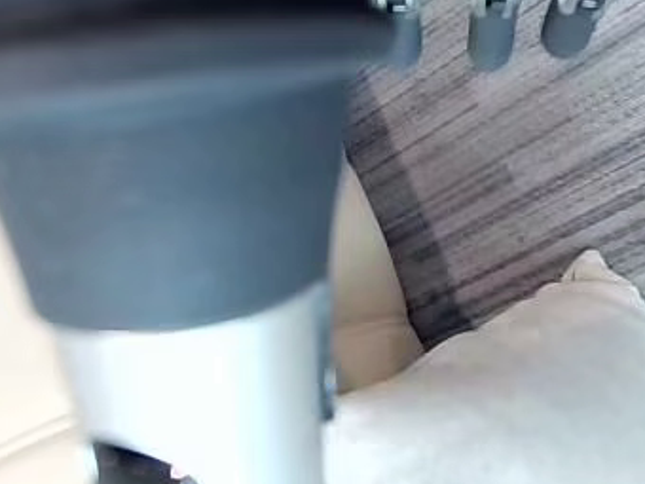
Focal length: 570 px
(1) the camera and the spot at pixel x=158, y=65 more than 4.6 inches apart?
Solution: No.
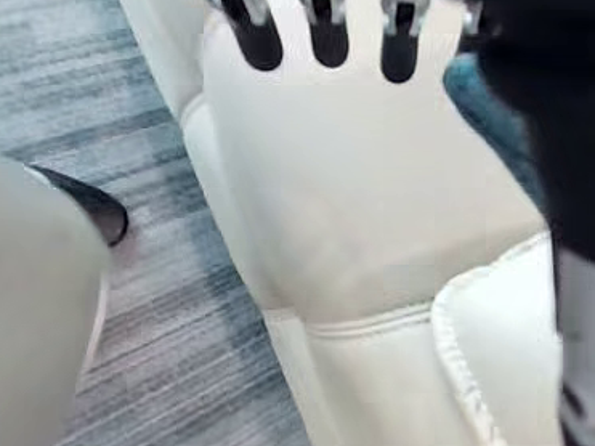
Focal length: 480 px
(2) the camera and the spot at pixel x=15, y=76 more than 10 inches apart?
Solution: Yes.
